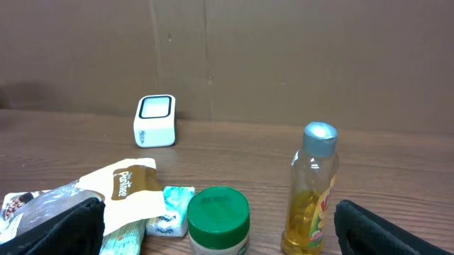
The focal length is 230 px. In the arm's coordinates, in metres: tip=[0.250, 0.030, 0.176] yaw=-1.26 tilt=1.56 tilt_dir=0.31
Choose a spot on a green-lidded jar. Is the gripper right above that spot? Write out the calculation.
Green-lidded jar: pixel (218, 207)
Spot straight below the gripper: below the picture
Offset right in the picture: about -0.009 m
Offset up in the picture: about 0.105 m
Picture right, in the arm's axes = (cos(yaw), sin(yaw)) = (cos(-1.26), sin(-1.26)) = (0.306, -0.952)
Picture up, in the arm's axes = (-sin(yaw), cos(yaw)) = (0.952, 0.306)
Move = offset right * picture right + offset up * picture up = -0.009 * (0.306, -0.952) + 0.105 * (0.952, 0.306) = (0.097, 0.041) m
Goal = tip + move = (0.250, 0.030) + (0.097, 0.041) = (0.347, 0.071) m
Length of the move = sqrt(0.097^2 + 0.041^2) = 0.105 m
Lined up (within 0.02 m)? 0.105 >= 0.02, so no
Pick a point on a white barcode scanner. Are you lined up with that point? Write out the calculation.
White barcode scanner: pixel (154, 119)
Spot straight below the gripper: below the picture
Offset right in the picture: about -0.162 m
Offset up in the picture: about 0.398 m
Picture right, in the arm's axes = (cos(yaw), sin(yaw)) = (cos(-1.26), sin(-1.26)) = (0.306, -0.952)
Picture up, in the arm's axes = (-sin(yaw), cos(yaw)) = (0.952, 0.306)
Move = offset right * picture right + offset up * picture up = -0.162 * (0.306, -0.952) + 0.398 * (0.952, 0.306) = (0.329, 0.276) m
Goal = tip + move = (0.250, 0.030) + (0.329, 0.276) = (0.579, 0.306) m
Length of the move = sqrt(0.329^2 + 0.276^2) = 0.429 m
Lined up (within 0.02 m)? 0.429 >= 0.02, so no
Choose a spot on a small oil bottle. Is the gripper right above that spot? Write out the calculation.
Small oil bottle: pixel (316, 159)
Spot straight below the gripper: below the picture
Offset right in the picture: about 0.086 m
Offset up in the picture: about 0.116 m
Picture right, in the arm's axes = (cos(yaw), sin(yaw)) = (cos(-1.26), sin(-1.26)) = (0.306, -0.952)
Picture up, in the arm's axes = (-sin(yaw), cos(yaw)) = (0.952, 0.306)
Move = offset right * picture right + offset up * picture up = 0.086 * (0.306, -0.952) + 0.116 * (0.952, 0.306) = (0.137, -0.046) m
Goal = tip + move = (0.250, 0.030) + (0.137, -0.046) = (0.387, -0.016) m
Length of the move = sqrt(0.137^2 + (-0.046)^2) = 0.145 m
Lined up (within 0.02 m)? 0.145 >= 0.02, so no
